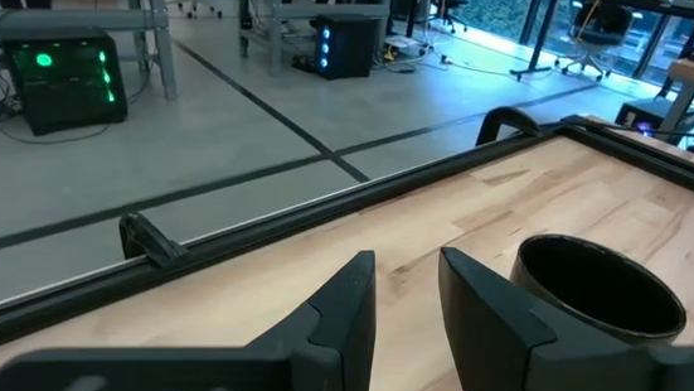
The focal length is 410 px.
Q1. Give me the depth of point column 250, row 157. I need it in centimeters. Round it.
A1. approx. 235 cm

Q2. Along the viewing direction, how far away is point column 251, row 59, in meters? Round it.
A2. approx. 3.95 m

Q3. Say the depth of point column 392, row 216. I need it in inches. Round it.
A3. approx. 19 in

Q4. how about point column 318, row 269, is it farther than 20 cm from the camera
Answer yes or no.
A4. yes

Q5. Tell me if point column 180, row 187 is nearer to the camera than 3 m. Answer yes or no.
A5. yes

